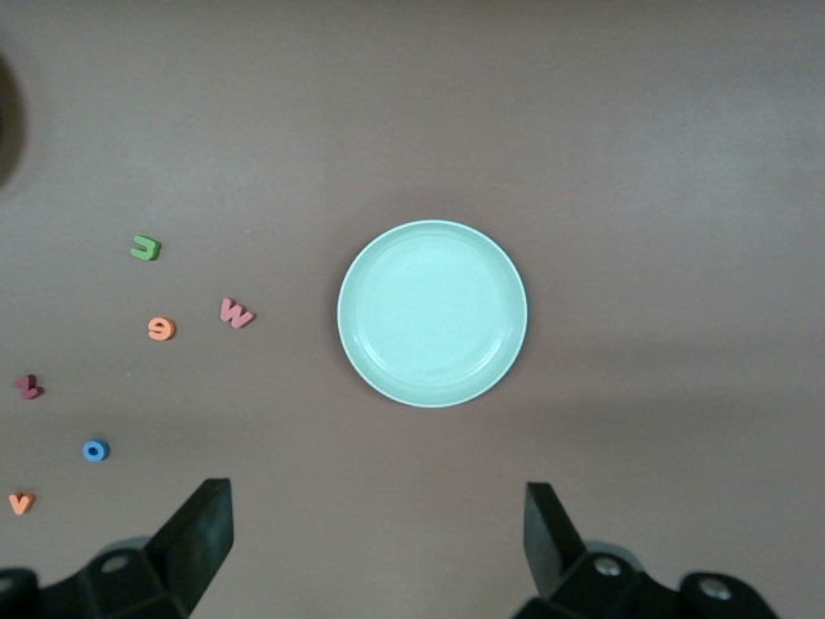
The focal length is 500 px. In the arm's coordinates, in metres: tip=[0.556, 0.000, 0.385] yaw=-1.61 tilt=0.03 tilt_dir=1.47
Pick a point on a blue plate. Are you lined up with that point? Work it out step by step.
Blue plate: pixel (433, 299)
Spot straight below the gripper: (412, 325)
Gap right in the image ≈ 0.024 m
Gap up in the image ≈ 0.029 m
Image right, in the arm's axes = (cos(yaw), sin(yaw)) = (cos(-1.61), sin(-1.61)) = (-0.039, -0.999)
Image up, in the arm's axes = (-sin(yaw), cos(yaw)) = (0.999, -0.039)
Move = gap right · image right + gap up · image up = 0.024 · (-0.039, -0.999) + 0.029 · (0.999, -0.039) = (0.028, -0.025) m
Goal = tip + move = (0.556, 0.000) + (0.028, -0.025) = (0.584, -0.025) m
Length of the move = √(0.028² + (-0.025)²) = 0.038 m
Lined up (within 0.02 m)? 0.038 ≥ 0.02, so no
